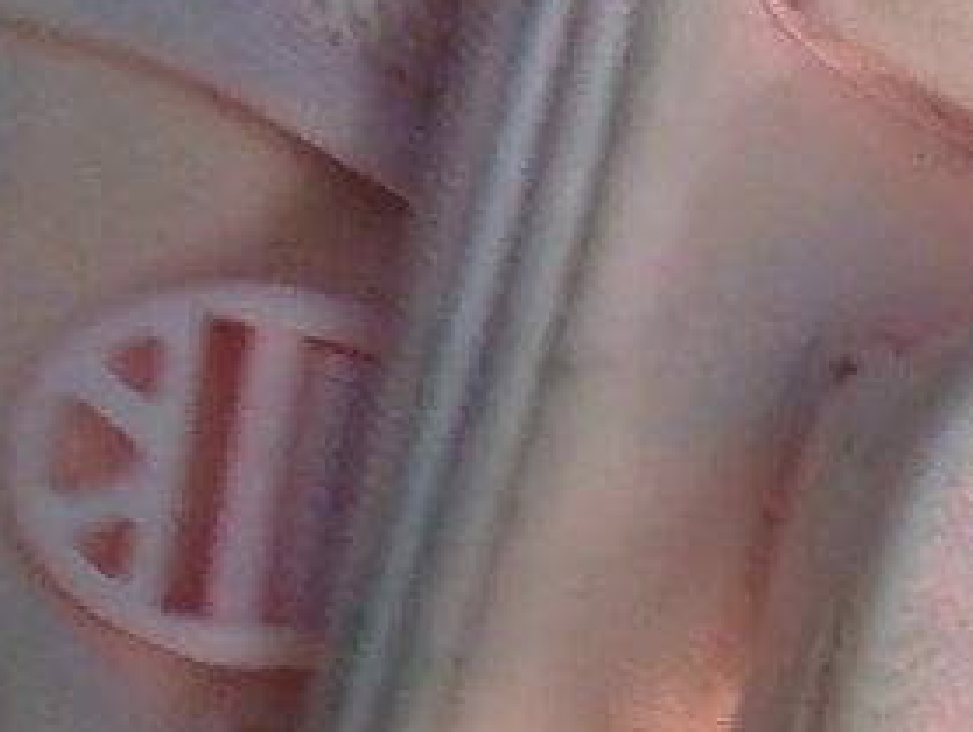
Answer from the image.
Question: Can you tell me if the pink buckle is narrow enough for a gripper that opens to 4 cm? (yes/no)
Answer: yes

Question: Which horizontal direction must the pink buckle itself travel to be centred in the picture?
Answer: right

